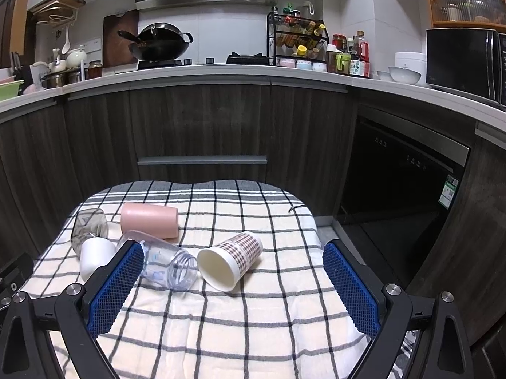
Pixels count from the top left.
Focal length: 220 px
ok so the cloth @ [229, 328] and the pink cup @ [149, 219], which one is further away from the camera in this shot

I'd go with the pink cup.

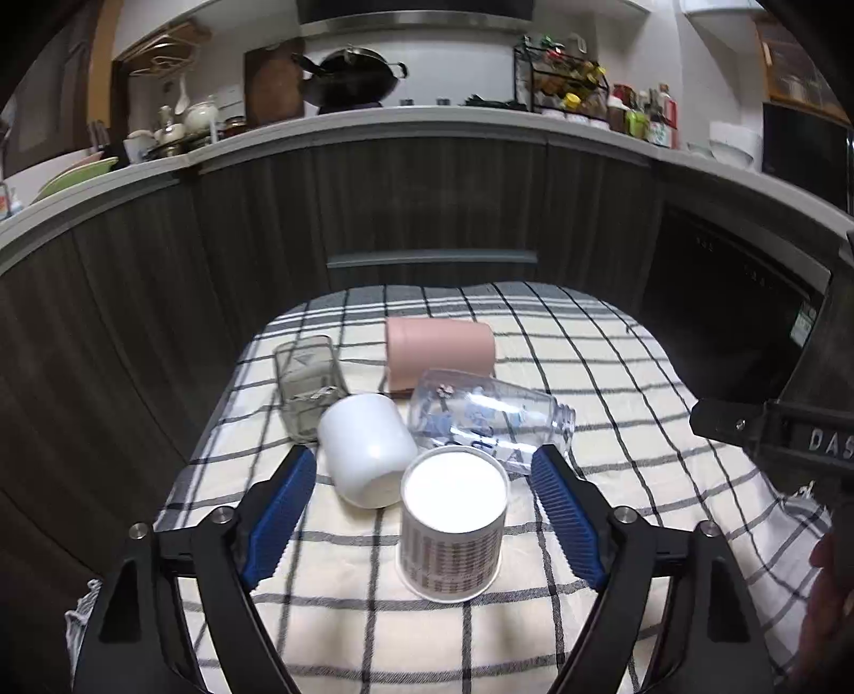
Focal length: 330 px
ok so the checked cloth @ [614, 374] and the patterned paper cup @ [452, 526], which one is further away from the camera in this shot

I'd go with the checked cloth.

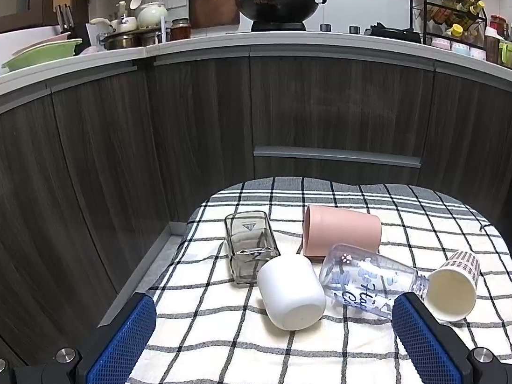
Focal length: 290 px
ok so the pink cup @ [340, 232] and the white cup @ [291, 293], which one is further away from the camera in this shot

I'd go with the pink cup.

